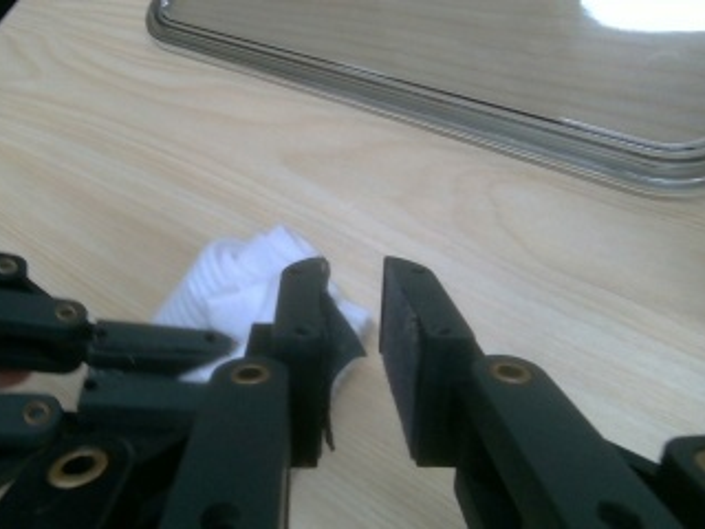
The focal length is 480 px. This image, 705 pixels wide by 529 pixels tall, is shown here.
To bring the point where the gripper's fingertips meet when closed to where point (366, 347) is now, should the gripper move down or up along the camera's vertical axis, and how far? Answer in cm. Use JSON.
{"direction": "down", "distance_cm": 2.2}

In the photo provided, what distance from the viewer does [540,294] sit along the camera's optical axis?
0.16 m

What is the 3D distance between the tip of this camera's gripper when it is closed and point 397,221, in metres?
0.08

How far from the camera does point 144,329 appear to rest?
4.11 inches

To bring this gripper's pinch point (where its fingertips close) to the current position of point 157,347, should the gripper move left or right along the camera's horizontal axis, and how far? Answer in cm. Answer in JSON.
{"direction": "left", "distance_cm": 4.1}

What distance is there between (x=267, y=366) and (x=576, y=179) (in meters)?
0.14

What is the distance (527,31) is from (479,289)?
0.11 m

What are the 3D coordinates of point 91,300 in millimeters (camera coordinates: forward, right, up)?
(207, -118, -17)

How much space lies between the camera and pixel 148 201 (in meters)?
0.22

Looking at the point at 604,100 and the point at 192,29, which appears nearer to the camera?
the point at 604,100

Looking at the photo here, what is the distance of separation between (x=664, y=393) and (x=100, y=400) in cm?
14.7

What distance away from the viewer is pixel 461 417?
0.07 meters

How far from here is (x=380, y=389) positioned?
0.535 ft

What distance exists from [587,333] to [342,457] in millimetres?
86

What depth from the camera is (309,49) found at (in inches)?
8.83

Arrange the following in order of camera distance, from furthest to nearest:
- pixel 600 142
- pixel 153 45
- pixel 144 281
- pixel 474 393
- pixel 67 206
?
pixel 153 45 > pixel 67 206 > pixel 144 281 > pixel 600 142 > pixel 474 393

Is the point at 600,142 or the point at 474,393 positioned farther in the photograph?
the point at 600,142

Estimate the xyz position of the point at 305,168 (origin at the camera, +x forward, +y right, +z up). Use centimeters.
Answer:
(20.2, -2.0, 4.1)

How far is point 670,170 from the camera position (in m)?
0.16

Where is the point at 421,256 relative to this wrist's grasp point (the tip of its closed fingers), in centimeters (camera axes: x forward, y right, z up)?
(6.3, 2.6, 0.9)

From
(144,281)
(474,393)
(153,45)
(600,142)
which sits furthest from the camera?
(153,45)

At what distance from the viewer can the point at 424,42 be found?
20.8 cm

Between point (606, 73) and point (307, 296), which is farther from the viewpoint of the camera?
point (606, 73)

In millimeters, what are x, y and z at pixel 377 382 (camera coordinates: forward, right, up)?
(164, 8, -40)

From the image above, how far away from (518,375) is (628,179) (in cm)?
12.6

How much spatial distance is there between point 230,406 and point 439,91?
170 mm

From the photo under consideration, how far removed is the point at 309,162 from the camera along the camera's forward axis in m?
0.20
